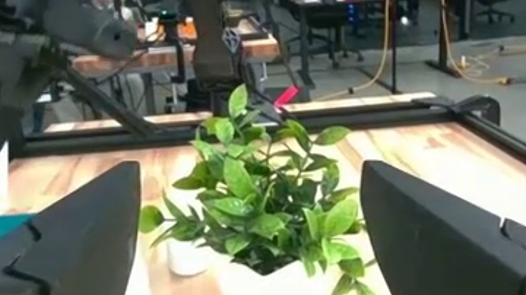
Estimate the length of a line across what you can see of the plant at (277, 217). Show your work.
True span: about 10.7 cm
Opposite edges: (259, 273), (306, 131)
Span in pixels = sqrt((306 - 259)^2 + (273 - 131)^2) = 150 px
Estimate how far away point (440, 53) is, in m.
4.327
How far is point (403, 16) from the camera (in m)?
4.336
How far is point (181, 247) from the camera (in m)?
0.448
